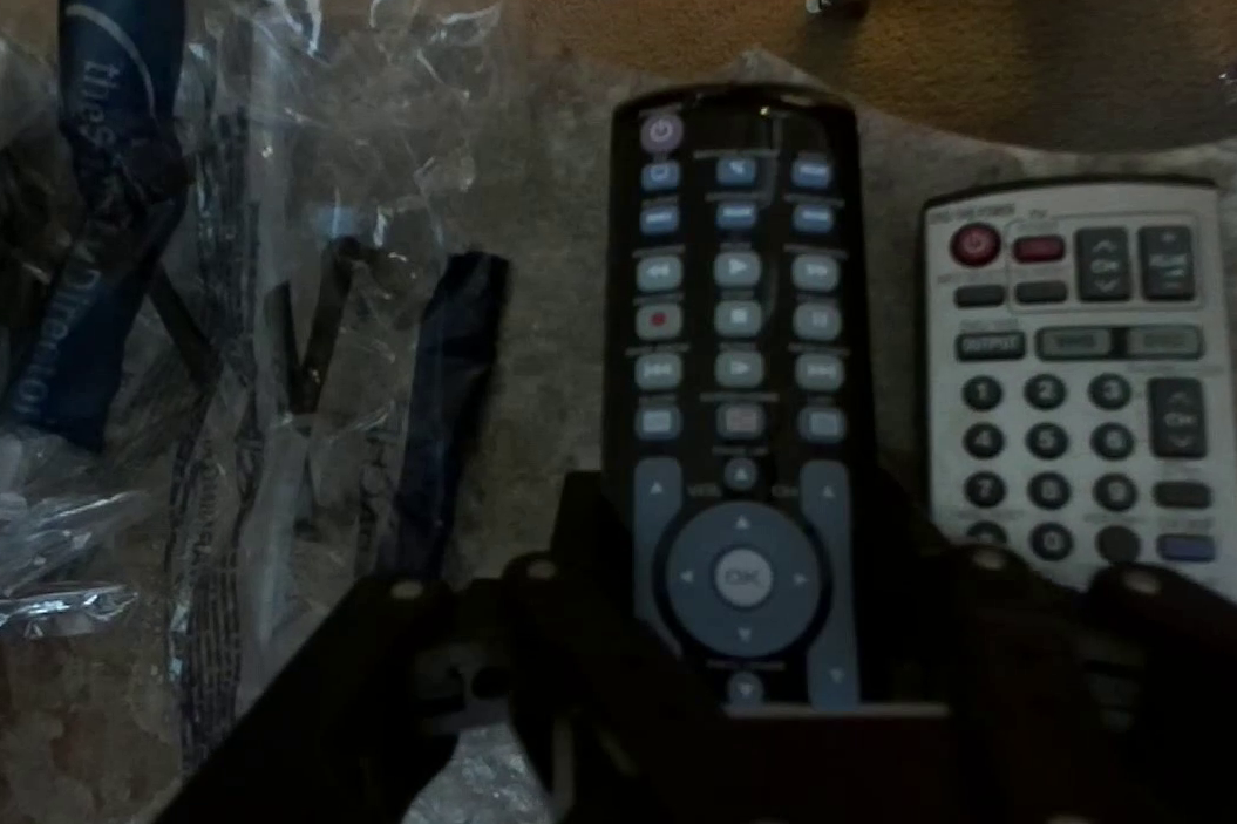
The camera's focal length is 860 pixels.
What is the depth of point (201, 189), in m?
0.200
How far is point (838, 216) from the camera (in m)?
0.148
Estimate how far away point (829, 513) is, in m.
0.138
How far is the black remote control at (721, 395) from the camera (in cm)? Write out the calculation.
Actual size ≈ 4.4 cm
Endpoints: (605, 393), (871, 399)
Apparent size = √((871 - 605)² + (399 - 393)²) = 266 px
Depth = focal length · actual size / apparent size = 860 · 4.4 / 266 = 14.2 cm
